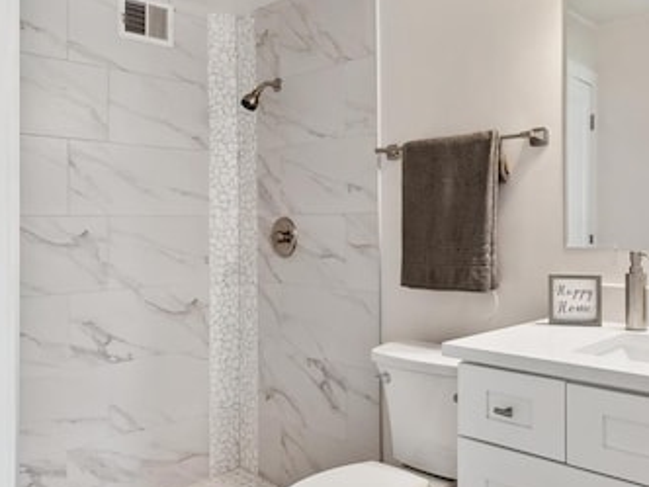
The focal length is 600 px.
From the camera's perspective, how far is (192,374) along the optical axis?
277 centimetres

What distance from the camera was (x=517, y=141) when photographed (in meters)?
1.77

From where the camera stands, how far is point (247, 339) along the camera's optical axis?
9.30 feet

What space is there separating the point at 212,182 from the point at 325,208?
0.65 metres

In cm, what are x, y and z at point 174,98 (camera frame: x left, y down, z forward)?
(63, -63, 271)

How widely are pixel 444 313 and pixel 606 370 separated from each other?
951mm

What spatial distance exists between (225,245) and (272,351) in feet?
1.76

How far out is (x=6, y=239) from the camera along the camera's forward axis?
4.66 ft

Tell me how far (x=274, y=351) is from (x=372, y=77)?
125 cm

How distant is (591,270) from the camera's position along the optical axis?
5.20 feet

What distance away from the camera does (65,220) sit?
2466mm

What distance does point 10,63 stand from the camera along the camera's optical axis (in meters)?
1.42

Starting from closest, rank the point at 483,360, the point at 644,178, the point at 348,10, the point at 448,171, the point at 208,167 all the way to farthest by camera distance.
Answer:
the point at 483,360 < the point at 644,178 < the point at 448,171 < the point at 348,10 < the point at 208,167

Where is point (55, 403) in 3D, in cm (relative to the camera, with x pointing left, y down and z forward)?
(100, 61, 245)

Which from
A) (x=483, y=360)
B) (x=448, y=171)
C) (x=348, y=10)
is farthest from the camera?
(x=348, y=10)

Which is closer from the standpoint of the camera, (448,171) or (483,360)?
(483,360)

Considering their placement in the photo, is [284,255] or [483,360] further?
[284,255]

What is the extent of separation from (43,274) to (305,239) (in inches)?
38.6

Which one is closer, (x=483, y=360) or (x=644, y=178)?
(x=483, y=360)

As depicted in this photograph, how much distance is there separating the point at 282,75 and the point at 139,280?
41.8 inches

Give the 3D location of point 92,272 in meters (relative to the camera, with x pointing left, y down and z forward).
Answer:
(0.89, 0.12, 2.53)

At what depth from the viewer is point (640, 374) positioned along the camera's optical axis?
99cm

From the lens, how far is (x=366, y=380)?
2235 millimetres
